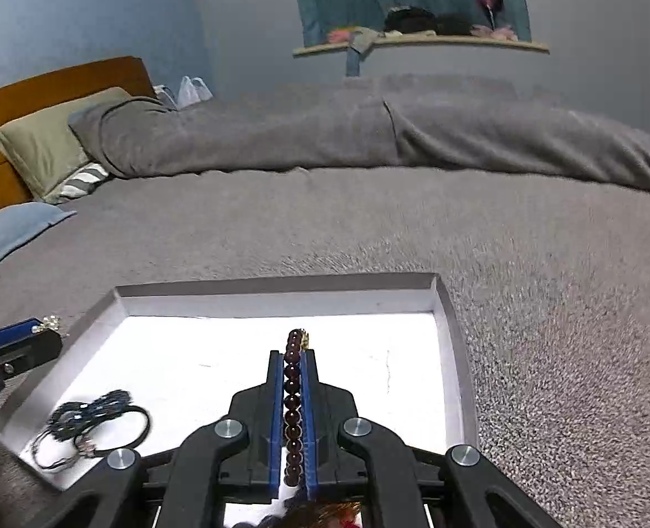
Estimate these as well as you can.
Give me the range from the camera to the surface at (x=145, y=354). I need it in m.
0.247 metres
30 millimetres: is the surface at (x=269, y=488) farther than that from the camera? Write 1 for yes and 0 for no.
1
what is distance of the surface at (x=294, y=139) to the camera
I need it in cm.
66.1 centimetres
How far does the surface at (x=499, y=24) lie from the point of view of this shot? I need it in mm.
1720 millimetres
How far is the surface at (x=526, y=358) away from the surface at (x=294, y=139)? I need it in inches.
23.4 inches
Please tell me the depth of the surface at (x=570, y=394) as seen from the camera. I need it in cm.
15.7 centimetres
